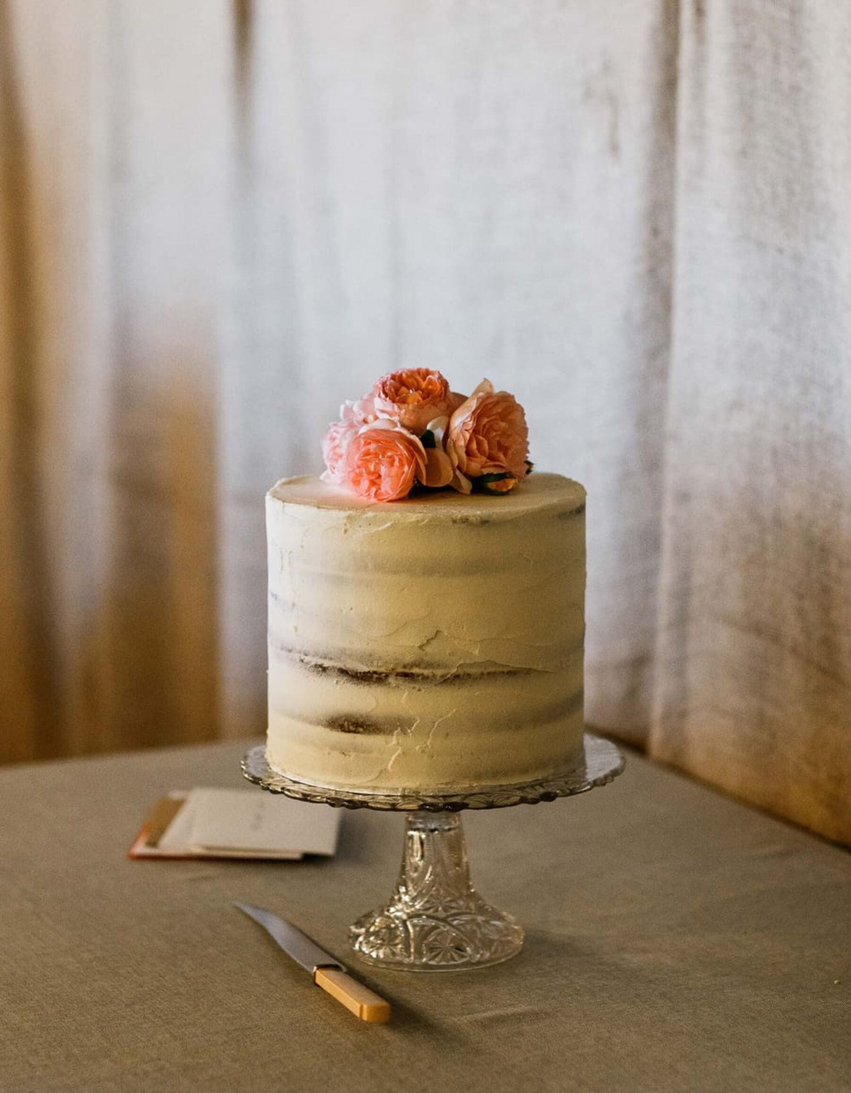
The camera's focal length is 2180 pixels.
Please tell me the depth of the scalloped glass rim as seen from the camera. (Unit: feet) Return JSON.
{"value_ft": 4.1}
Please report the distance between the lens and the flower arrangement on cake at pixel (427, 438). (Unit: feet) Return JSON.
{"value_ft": 4.3}
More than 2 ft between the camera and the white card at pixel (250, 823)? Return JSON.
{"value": true}
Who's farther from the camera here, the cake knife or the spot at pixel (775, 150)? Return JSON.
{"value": "spot at pixel (775, 150)"}
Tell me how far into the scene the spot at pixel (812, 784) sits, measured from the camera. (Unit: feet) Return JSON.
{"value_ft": 5.2}
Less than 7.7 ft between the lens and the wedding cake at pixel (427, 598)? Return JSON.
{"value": true}
